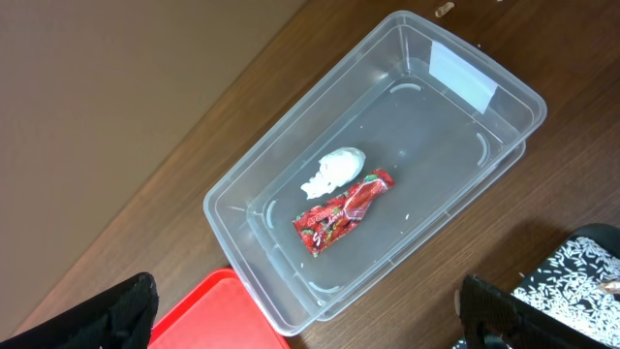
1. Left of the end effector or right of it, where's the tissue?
right
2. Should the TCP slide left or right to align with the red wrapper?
right
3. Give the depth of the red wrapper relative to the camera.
39.0 centimeters
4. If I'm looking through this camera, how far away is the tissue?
39.2 centimeters
